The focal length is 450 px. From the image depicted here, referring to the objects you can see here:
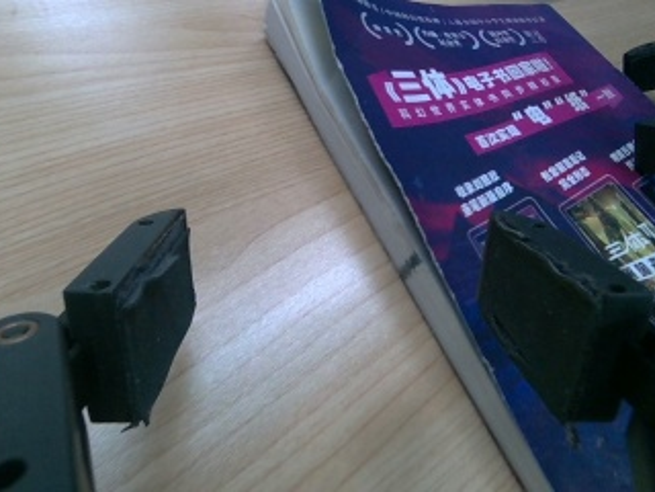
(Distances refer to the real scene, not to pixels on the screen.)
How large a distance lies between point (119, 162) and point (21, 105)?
4.1 cm

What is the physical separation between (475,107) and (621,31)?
0.581 ft

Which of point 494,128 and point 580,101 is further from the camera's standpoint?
point 580,101

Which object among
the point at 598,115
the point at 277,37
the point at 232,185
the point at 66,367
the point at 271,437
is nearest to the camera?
the point at 66,367

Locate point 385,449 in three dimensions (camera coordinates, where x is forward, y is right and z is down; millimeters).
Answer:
(118, 15, 54)

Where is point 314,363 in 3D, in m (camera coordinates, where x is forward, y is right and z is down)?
(0.125, -0.004, 0.033)

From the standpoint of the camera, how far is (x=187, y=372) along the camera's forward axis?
4.55 inches

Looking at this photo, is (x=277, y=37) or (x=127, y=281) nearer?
(x=127, y=281)

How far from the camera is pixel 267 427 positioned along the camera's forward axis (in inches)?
4.46

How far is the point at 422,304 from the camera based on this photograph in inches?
5.58

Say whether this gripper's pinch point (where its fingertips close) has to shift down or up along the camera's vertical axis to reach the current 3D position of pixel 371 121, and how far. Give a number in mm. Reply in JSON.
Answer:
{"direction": "up", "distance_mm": 40}

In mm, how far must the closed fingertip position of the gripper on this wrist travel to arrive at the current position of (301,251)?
37

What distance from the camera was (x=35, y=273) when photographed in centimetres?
11.8

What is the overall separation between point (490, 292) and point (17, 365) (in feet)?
0.295

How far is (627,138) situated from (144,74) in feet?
0.699

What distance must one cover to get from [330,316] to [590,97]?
7.13 inches

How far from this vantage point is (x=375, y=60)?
7.11 inches

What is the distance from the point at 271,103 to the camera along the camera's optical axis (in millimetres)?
176

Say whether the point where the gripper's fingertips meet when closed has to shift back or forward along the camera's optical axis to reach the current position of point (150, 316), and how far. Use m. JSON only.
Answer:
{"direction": "back", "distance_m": 0.030}

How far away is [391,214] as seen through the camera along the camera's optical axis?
0.149 metres

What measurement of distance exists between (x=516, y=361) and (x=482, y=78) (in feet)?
0.506

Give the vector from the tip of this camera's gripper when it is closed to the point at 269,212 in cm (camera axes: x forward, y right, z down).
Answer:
(4.1, -2.0, -0.7)

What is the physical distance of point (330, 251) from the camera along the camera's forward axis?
0.480ft

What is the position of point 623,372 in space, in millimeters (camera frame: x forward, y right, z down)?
(74, 48, 21)

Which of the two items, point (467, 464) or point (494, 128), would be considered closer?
point (467, 464)

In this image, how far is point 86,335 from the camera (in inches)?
2.68

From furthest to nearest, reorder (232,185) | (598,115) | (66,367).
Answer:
(598,115), (232,185), (66,367)
